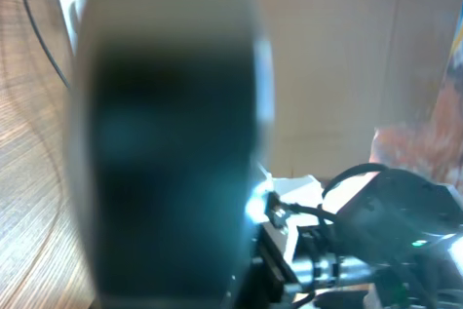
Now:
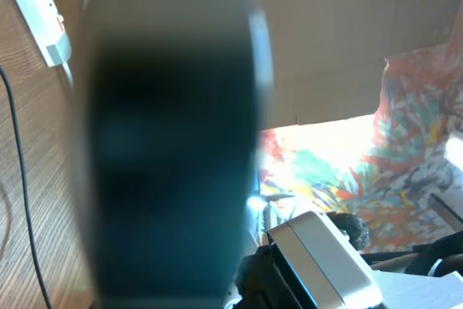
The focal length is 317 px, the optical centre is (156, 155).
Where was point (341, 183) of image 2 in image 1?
hidden
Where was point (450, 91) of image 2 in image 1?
[440, 167]
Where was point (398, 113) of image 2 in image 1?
hidden
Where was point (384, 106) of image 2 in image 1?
hidden
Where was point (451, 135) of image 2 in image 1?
hidden
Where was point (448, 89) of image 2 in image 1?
[439, 165]
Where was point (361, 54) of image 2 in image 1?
[354, 120]
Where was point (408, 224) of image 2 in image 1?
hidden
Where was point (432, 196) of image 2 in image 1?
hidden
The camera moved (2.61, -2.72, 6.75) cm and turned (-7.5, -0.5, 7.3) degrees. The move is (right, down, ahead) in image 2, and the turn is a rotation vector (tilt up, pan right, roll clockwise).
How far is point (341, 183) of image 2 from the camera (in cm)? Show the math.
In image 1: hidden, so can't triangulate
Depth ≈ 262.7 cm
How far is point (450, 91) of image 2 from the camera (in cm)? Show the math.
In image 1: (440, 167)
Lens distortion: small
With the camera's turn undone = (440, 167) rotated by (7.5, 0.5, -7.3) degrees = (445, 88)
Shift in x = 445 − 450 = -5 px, too small to triangulate
Depth ≈ 226.3 cm
